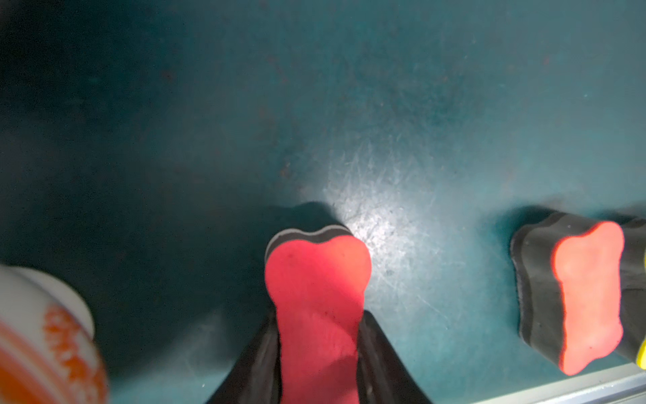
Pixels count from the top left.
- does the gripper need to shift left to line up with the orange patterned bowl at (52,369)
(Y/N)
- Y
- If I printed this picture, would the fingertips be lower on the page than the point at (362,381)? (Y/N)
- N
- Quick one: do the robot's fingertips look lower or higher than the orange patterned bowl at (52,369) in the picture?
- higher
